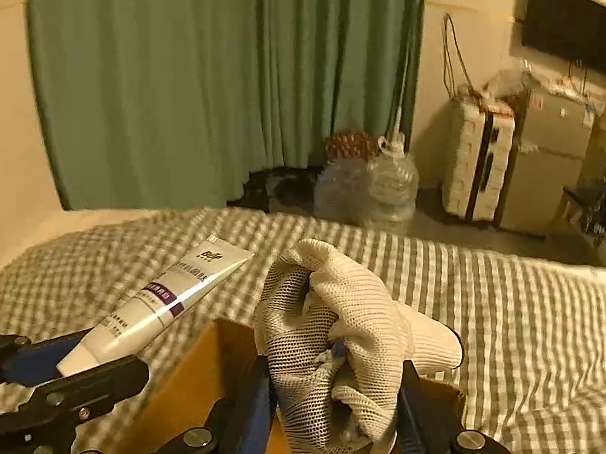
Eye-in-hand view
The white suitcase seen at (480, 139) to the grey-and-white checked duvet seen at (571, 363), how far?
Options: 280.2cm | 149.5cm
149.5cm

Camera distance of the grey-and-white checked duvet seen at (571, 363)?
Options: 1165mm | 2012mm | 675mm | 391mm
391mm

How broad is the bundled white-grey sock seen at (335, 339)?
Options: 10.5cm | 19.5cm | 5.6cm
5.6cm

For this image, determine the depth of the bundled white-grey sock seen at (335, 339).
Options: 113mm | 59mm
113mm

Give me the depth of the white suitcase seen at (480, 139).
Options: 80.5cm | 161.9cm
161.9cm

